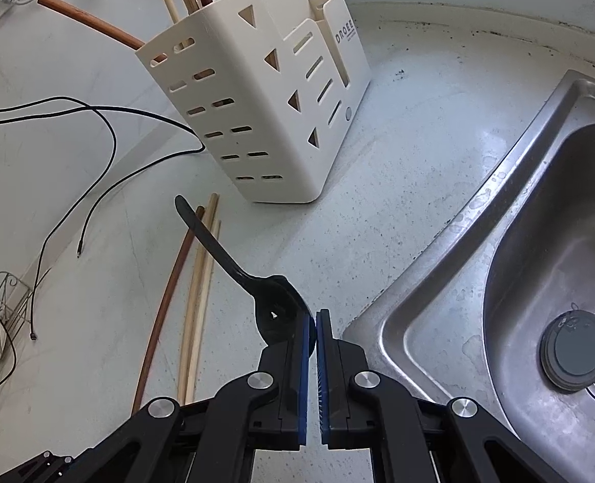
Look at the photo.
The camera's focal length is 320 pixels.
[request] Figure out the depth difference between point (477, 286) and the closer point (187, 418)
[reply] ~10.3 cm
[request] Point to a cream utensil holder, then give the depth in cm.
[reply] (260, 119), 19.8 cm
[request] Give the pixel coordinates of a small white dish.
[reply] I don't see a small white dish.
